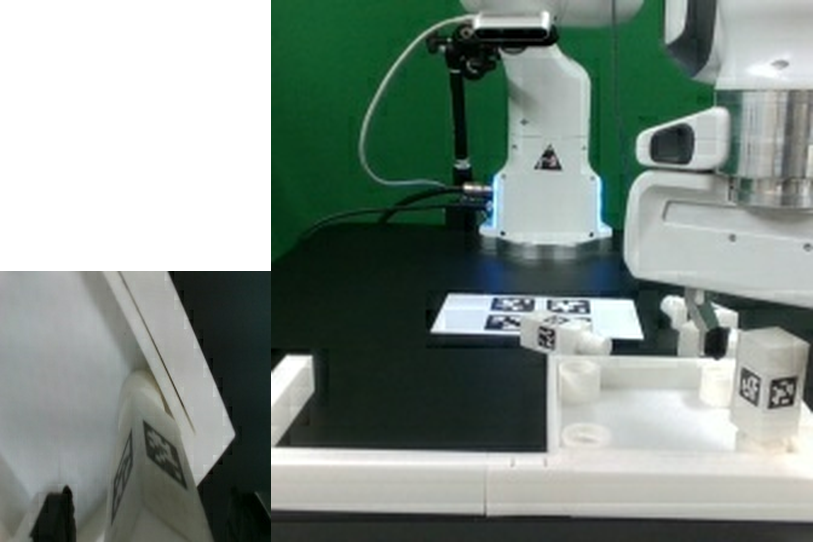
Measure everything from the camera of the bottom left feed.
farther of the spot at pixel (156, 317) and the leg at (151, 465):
spot at pixel (156, 317)
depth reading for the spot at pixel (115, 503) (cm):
8.5
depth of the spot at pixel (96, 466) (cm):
16.4
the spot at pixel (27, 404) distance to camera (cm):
15.2
